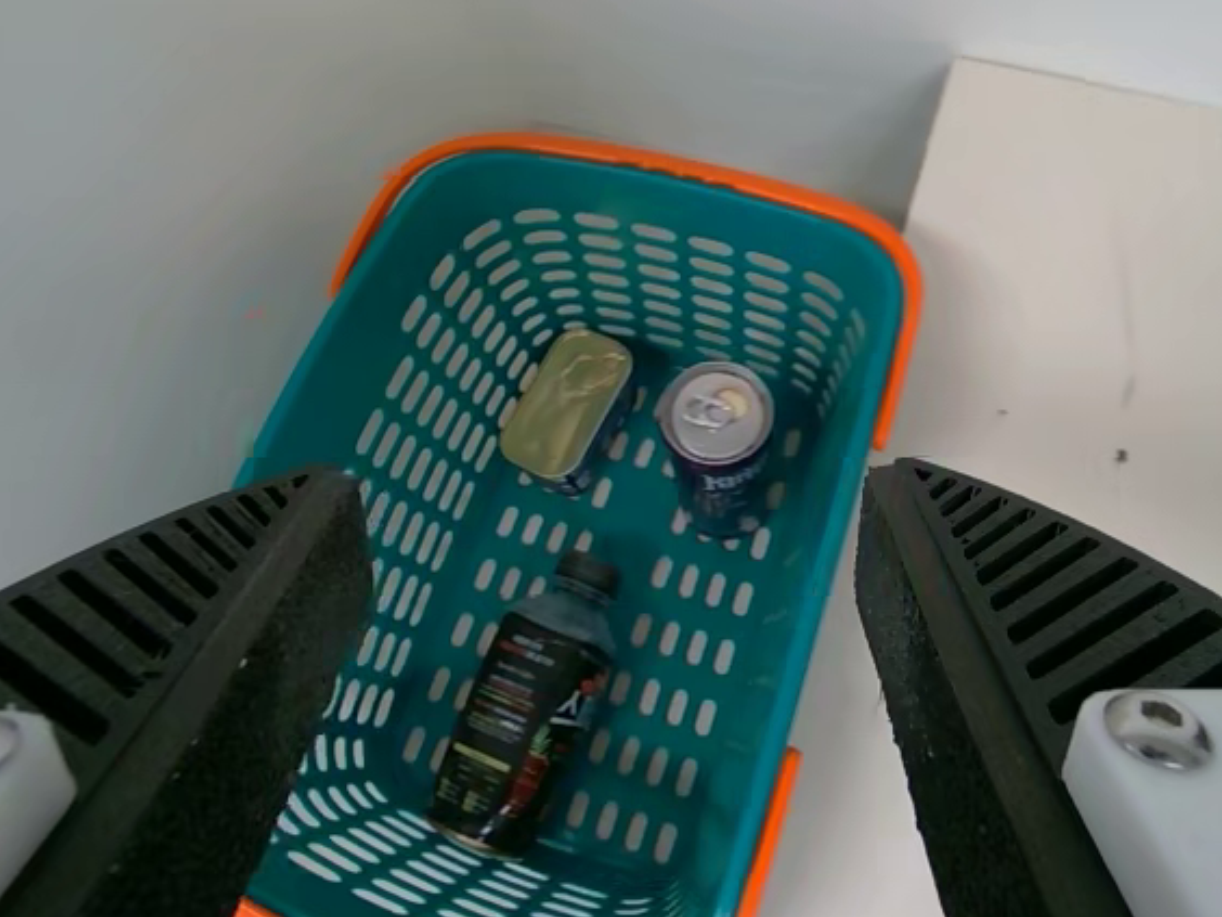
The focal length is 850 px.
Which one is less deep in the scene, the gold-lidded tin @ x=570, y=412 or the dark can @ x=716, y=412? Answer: dark can
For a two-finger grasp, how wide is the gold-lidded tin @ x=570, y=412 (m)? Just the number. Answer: 0.063
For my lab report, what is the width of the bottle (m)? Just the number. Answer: 0.065
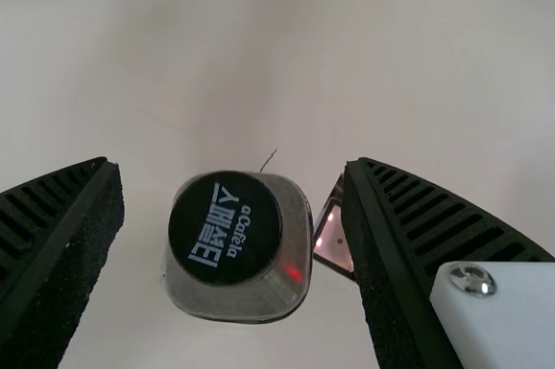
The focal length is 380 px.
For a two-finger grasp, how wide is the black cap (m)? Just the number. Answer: 0.038
